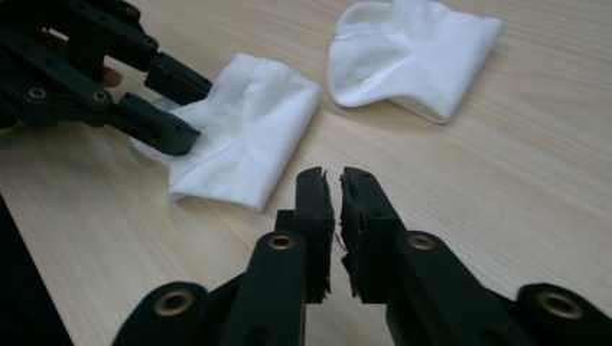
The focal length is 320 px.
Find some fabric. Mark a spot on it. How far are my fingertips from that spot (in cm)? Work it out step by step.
Where the fingertips would meet: pixel (330, 191), depth: about 11.2 cm
Fabric: pixel (410, 46), depth: about 18.6 cm
Forward = object depth - fingertip depth = 18.6 - 11.2 = 7.4 cm
Right of the fingertips: about 5.4 cm
Down from the fingertips: about -8.2 cm
Total distance = sqrt(forward^2 + right^2 + down^2) = sqrt(7.4^2 + 5.4^2 + (-8.2)^2) = 12.3 cm
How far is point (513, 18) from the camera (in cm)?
21.8
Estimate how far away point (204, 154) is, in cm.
17.3
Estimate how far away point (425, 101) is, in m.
0.165
